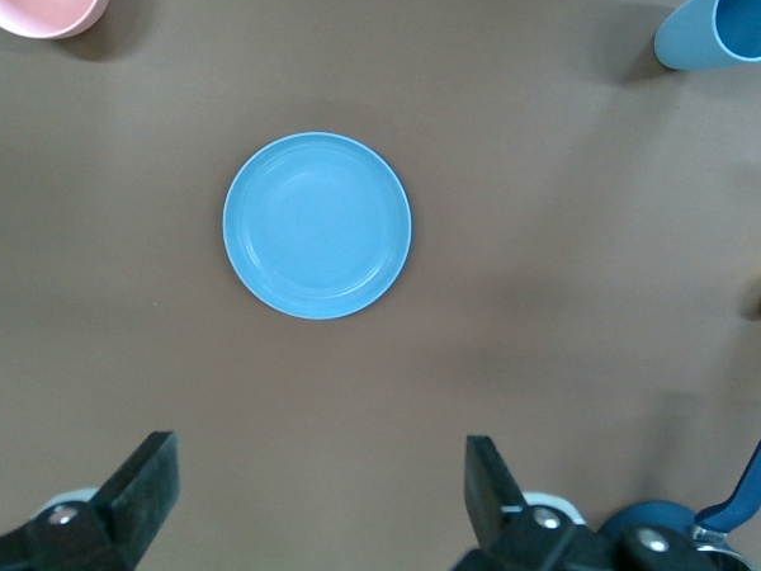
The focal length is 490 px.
Distance of the round mid-blue plate located at <317, 215> from the gripper fingertips?
Answer:
Roughly 39 centimetres.
